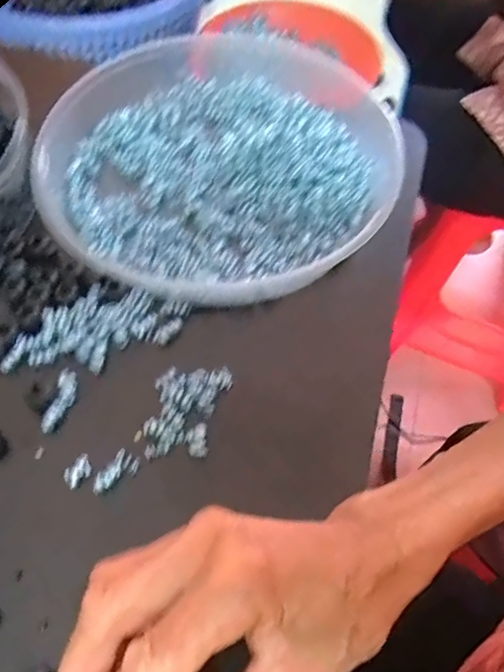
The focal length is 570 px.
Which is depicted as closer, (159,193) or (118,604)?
(118,604)

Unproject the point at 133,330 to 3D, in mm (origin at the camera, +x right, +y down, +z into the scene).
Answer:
(-70, -3, 335)

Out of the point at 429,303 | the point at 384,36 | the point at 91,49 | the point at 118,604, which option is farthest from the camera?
the point at 429,303

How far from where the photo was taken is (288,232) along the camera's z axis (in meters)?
0.38

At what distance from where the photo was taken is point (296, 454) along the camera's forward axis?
34.2cm

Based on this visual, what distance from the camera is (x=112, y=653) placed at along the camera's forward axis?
0.20 metres

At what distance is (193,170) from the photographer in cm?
40.4

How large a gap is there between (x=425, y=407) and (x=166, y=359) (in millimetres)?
900

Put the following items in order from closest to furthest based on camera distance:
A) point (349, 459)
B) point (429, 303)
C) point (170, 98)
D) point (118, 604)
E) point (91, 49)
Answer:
point (118, 604)
point (349, 459)
point (170, 98)
point (91, 49)
point (429, 303)

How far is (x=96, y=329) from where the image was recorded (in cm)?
33.5

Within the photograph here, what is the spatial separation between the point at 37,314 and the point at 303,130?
222 millimetres

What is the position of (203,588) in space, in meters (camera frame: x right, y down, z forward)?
(-0.017, 0.087, 0.194)

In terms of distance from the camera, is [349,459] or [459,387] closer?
[349,459]

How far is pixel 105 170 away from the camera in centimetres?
40.5

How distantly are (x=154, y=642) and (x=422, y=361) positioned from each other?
1.05 meters

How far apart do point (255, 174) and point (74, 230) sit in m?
0.13

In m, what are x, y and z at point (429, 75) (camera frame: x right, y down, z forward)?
(0.326, -0.478, 1.075)

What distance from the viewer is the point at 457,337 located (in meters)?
1.12

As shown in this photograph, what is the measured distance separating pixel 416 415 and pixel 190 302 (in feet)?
2.94

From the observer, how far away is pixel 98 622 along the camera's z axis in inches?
7.81

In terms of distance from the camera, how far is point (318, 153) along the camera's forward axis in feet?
1.31

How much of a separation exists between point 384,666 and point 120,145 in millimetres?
465

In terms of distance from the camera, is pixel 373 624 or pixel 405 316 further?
pixel 405 316
